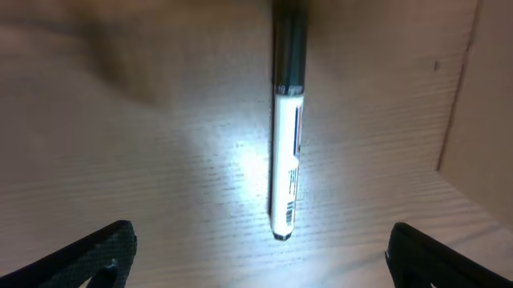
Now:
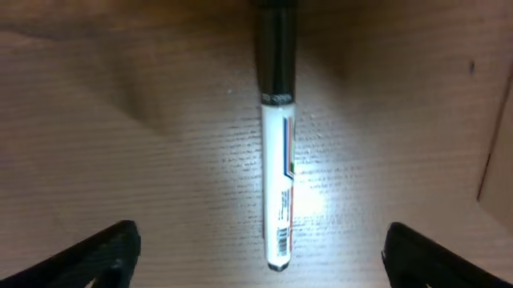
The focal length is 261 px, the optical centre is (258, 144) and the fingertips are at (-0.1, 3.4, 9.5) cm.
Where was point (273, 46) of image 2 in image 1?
[288, 47]
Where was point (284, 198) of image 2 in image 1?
[292, 175]
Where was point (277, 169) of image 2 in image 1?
[286, 151]
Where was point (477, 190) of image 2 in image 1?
[437, 163]
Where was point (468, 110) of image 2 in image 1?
[432, 99]
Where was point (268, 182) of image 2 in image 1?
[278, 161]
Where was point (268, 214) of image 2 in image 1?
[277, 190]
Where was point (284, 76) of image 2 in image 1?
[297, 71]
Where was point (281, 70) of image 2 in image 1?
[294, 66]
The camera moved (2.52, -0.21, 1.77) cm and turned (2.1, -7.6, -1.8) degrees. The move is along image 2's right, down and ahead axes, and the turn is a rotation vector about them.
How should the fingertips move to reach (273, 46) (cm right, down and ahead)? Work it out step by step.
In image 1: (288, 47)
Lens distortion: small
With the camera's turn undone = (288, 47) rotated by (-2.1, 7.6, 1.8) degrees = (326, 57)
Parallax in x = 326 - 273 = 53 px
Pixels from centre = 326 - 258 = 68 px
Depth = (focal length * move right - pixels from centre * move ahead) / parallax = (261 * 2.52 - 68 * 1.77) / 53 = (657.72 - 120.36) / 53 = 537.36 / 53 = 10.1 cm
Right of the camera = (x - centre x) * depth / focal length = (273 - 258) * 10.1 / 261 = 0.6 cm
Down from the camera = (y - centre y) * depth / focal length = (46 - 144) * 10.1 / 261 = -3.8 cm
Offset = (right, down, depth) - fingertips = (0.6, -3.8, 10.1) - (-0.1, 3.4, 9.5) = (0.7, -7.2, 0.6) cm
Is that point where the fingertips would close? no
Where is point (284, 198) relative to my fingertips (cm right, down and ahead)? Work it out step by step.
In image 1: (292, 175)
Lens distortion: small
With the camera's turn undone = (292, 175) rotated by (-2.1, 7.6, 1.8) degrees = (327, 187)
Parallax in x = 327 - 284 = 43 px
Pixels from centre = 327 - 258 = 69 px
Depth = (focal length * move right - pixels from centre * move ahead) / parallax = (261 * 2.52 - 69 * 1.77) / 43 = (657.72 - 122.13) / 43 = 535.59 / 43 = 12.5 cm
Right of the camera = (x - centre x) * depth / focal length = (284 - 258) * 12.5 / 261 = 1.2 cm
Down from the camera = (y - centre y) * depth / focal length = (198 - 144) * 12.5 / 261 = 2.6 cm
Offset = (right, down, depth) - fingertips = (1.2, 2.6, 12.5) - (-0.1, 3.4, 9.5) = (1.3, -0.8, 3.0) cm
Is that point where the fingertips would close? no
